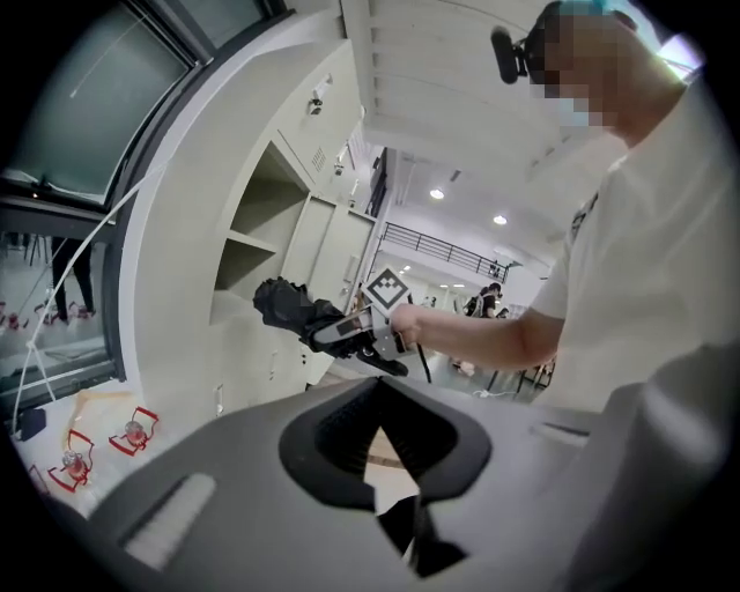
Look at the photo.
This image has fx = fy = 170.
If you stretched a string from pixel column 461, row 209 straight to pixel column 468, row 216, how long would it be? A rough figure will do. Close to 44 centimetres.
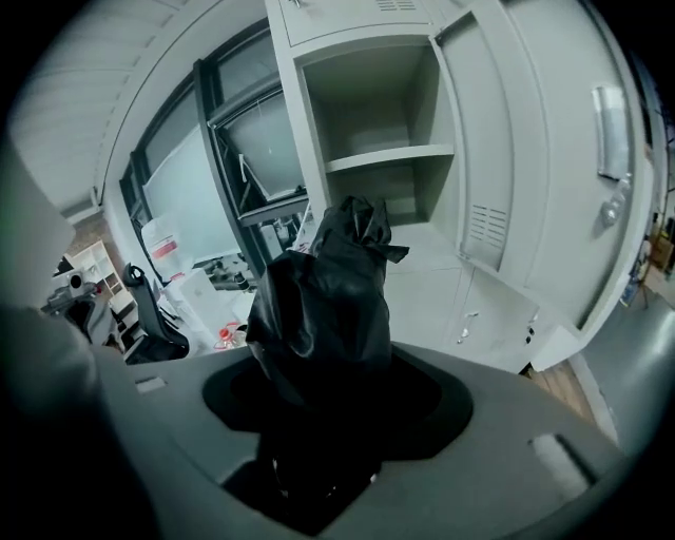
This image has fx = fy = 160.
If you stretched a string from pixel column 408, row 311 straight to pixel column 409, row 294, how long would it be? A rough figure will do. Close to 5 centimetres.
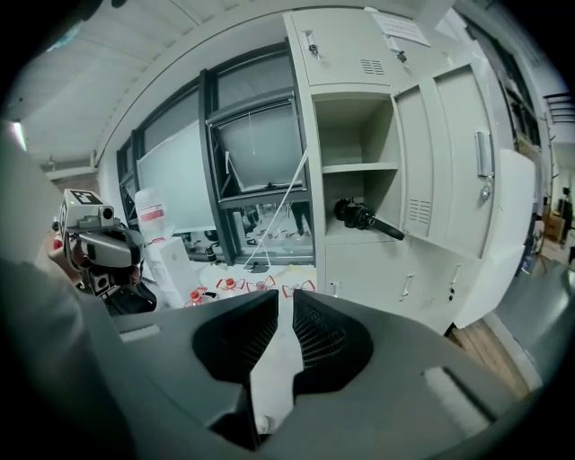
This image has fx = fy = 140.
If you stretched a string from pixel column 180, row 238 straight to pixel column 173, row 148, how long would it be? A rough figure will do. Close to 115 centimetres.
